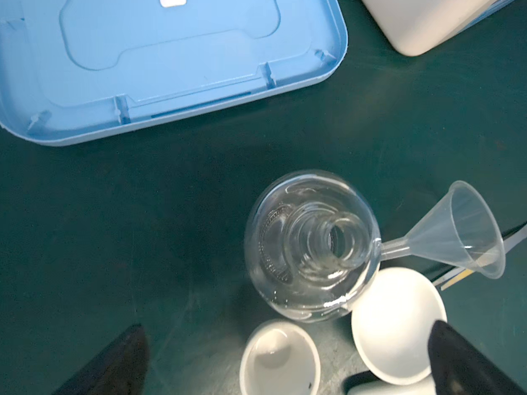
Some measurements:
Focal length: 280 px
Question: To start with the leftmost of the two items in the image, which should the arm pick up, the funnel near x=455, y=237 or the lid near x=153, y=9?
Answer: the lid

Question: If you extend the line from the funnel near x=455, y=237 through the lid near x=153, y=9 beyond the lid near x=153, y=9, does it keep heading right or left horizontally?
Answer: left

